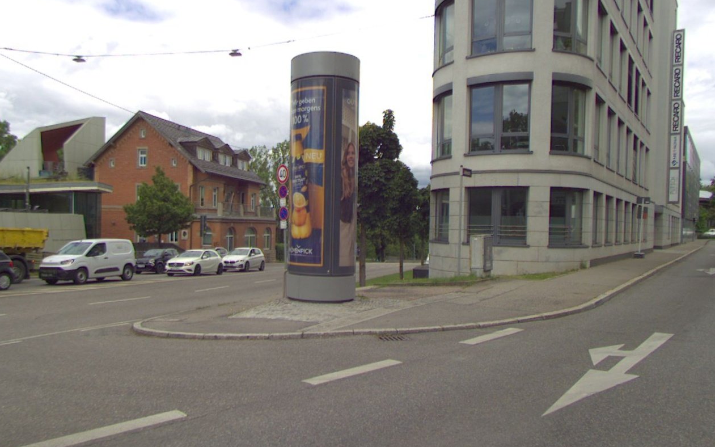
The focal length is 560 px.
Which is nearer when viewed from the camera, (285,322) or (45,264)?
(285,322)

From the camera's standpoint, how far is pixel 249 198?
58236 mm

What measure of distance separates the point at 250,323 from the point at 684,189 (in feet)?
201

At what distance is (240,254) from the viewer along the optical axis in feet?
117

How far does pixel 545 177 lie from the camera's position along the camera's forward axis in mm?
20102

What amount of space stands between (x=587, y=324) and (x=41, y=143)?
2206 inches

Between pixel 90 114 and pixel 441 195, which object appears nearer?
pixel 441 195

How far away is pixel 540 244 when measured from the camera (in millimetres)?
20103

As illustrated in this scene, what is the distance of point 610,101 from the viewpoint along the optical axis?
24.0m

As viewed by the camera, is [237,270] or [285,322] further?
[237,270]

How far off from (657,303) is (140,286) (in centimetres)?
1690

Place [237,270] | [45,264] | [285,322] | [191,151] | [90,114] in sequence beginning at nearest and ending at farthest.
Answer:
[285,322]
[45,264]
[237,270]
[191,151]
[90,114]

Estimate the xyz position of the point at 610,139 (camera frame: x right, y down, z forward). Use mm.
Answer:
(10136, -3240, 24197)

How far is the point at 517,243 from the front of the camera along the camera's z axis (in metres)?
20.8

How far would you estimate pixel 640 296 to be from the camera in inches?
524

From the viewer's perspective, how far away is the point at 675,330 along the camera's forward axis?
8.64 m

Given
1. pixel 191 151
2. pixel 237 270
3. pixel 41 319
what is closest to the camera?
pixel 41 319

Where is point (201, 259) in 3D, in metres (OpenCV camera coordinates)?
(-8.44, 1.86, 29.59)

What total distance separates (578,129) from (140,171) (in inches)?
1572

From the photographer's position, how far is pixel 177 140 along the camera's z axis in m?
49.1

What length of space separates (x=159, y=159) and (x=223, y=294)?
32.8 metres

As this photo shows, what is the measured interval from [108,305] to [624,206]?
23.8 metres

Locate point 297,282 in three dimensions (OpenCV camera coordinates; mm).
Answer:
(-1211, 1151, 11235)
